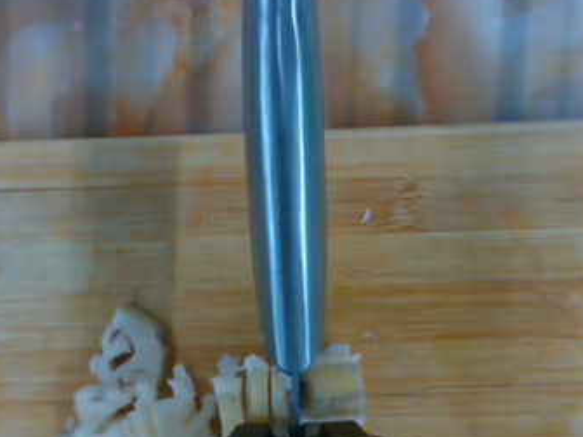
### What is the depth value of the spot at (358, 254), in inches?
11.4

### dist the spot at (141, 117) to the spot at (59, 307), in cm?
8.0

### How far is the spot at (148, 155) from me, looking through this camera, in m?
0.293

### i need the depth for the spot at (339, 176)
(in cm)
28.9

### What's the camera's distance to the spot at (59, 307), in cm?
29.8

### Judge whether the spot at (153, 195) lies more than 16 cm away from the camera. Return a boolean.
True

